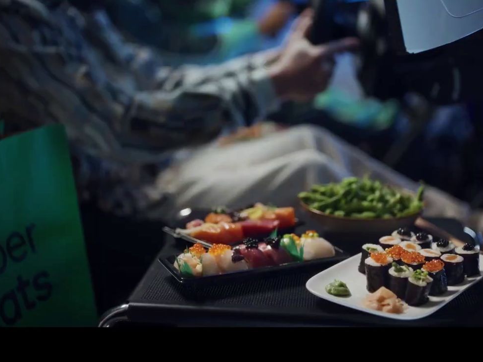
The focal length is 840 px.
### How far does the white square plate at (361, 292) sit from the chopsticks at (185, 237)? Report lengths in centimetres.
I'd say 31.3 cm.

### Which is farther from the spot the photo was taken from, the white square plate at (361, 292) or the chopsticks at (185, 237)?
The chopsticks sits farther back.

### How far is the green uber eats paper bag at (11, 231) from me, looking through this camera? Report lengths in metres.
It's about 1.206 m away.

